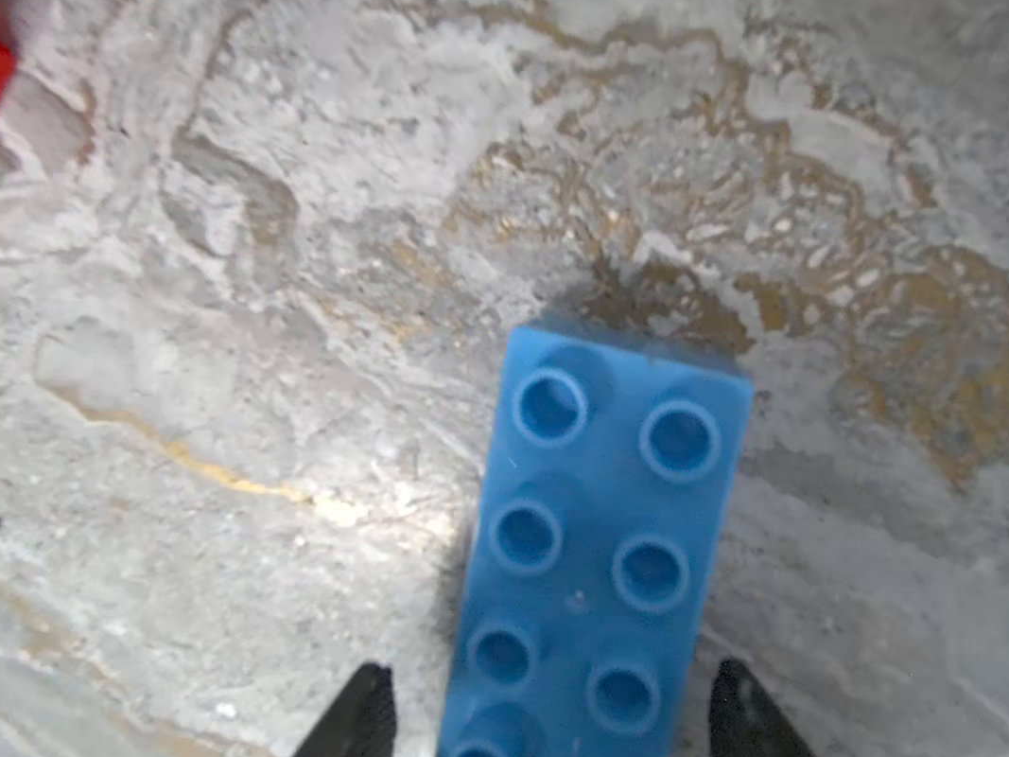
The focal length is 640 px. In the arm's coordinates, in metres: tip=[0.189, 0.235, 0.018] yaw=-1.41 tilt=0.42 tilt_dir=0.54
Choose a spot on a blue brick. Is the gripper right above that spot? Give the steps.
Blue brick: at (599, 571)
Going straight down, the gripper lands at: (559, 701)
Offset right in the picture ≈ 0.007 m
Offset up in the picture ≈ 0.023 m
Picture right, in the arm's axes = (cos(yaw), sin(yaw)) = (cos(-1.41), sin(-1.41)) = (0.160, -0.987)
Picture up, in the arm's axes = (-sin(yaw), cos(yaw)) = (0.987, 0.160)
Move = offset right · picture right + offset up · picture up = 0.007 · (0.160, -0.987) + 0.023 · (0.987, 0.160) = (0.024, -0.003) m
Goal = tip + move = (0.189, 0.235) + (0.024, -0.003) = (0.213, 0.232) m
Length of the move = √(0.024² + (-0.003)²) = 0.024 m
Lined up (within 0.02 m)? 0.024 ≥ 0.02, so no
